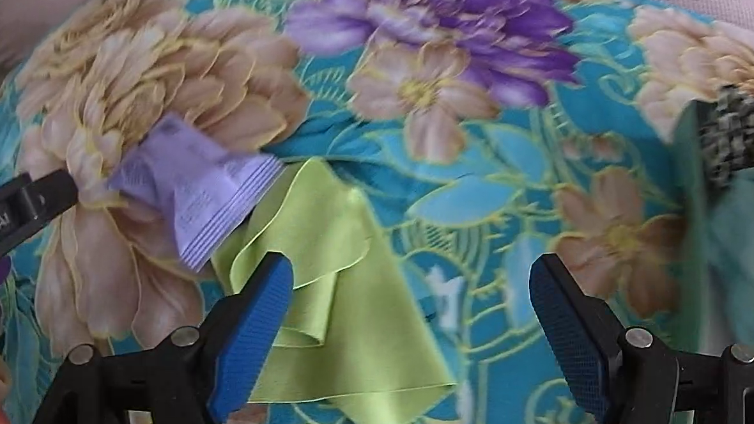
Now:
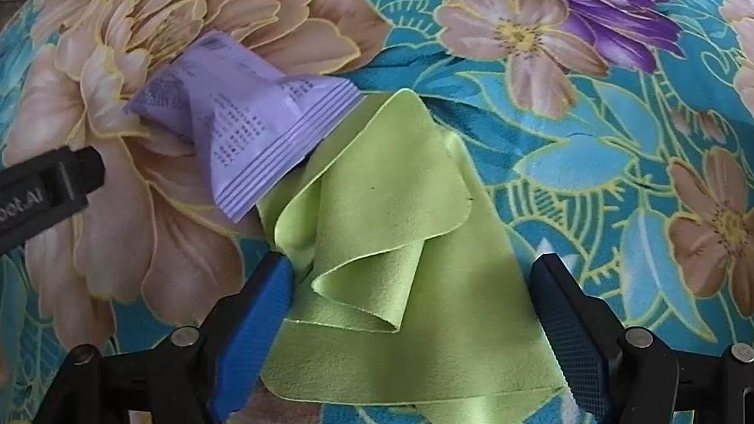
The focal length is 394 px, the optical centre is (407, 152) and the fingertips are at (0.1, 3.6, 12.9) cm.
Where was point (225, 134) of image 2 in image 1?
[184, 206]
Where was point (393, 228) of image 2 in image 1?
[311, 266]
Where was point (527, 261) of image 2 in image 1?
[420, 284]
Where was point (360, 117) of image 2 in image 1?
[283, 184]
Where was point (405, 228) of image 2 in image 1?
[320, 265]
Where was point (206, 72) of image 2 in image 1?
[166, 156]
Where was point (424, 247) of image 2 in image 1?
[337, 277]
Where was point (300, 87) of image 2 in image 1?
[236, 166]
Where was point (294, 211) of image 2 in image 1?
[242, 259]
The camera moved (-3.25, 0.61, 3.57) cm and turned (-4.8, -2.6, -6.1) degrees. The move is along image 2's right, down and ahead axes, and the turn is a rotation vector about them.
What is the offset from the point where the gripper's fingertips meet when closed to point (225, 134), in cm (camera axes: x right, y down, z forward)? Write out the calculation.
In image 1: (184, 206)
Lens distortion: too large to triangulate
Estimated depth ≈ 11.8 cm
Right of the camera ≈ -5.9 cm
Down from the camera ≈ -0.6 cm
Offset = (right, down, depth) − fingertips = (-5.9, -0.6, 11.8) − (0.1, 3.6, 12.9) = (-6.0, -4.2, -1.1) cm
Between the fingers? no
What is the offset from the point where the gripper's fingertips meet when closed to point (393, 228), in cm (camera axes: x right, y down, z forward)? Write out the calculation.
In image 1: (311, 266)
Lens distortion: too large to triangulate
Estimated depth ≈ 11.2 cm
Right of the camera = (x − centre x) × depth / focal length = (393 − 407) × 11.2 / 394 = -0.4 cm
Down from the camera = (y − centre y) × depth / focal length = (228 − 152) × 11.2 / 394 = 2.2 cm
Offset = (right, down, depth) − fingertips = (-0.4, 2.2, 11.2) − (0.1, 3.6, 12.9) = (-0.5, -1.4, -1.7) cm
Between the fingers? no
